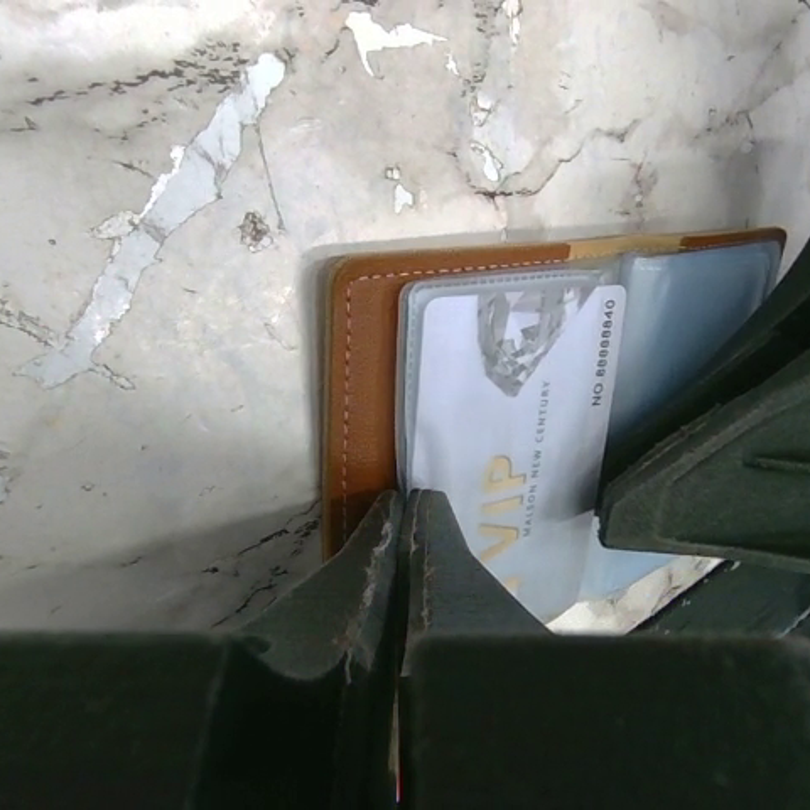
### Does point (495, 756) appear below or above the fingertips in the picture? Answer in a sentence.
Point (495, 756) appears below the fingertips in the picture.

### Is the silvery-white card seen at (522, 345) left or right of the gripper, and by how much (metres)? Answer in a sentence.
The left-right offset of the silvery-white card seen at (522, 345) with respect to the end effector is 0.023 metres to the right.

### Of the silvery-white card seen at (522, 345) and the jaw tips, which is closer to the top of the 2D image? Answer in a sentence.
The silvery-white card seen at (522, 345) is closer to the top edge than the jaw tips.

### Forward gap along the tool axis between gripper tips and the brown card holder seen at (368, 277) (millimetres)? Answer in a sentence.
The along-axis distance from the fingertips to the brown card holder seen at (368, 277) works out to 20 millimetres.

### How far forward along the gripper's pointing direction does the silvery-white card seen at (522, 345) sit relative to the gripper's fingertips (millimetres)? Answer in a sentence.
Measured along the approach axis, the fingertips are short of the silvery-white card seen at (522, 345) by 28 millimetres.

